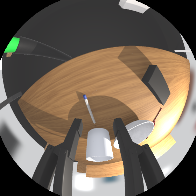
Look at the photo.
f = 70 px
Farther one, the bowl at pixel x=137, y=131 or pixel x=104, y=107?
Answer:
The bowl at pixel x=137, y=131.
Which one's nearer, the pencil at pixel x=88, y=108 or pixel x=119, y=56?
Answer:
Pixel x=119, y=56.
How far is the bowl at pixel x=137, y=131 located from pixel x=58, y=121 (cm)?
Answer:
34.3 cm.
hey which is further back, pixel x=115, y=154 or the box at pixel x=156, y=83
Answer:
Pixel x=115, y=154.
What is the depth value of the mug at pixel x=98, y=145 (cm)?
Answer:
14.9 cm.
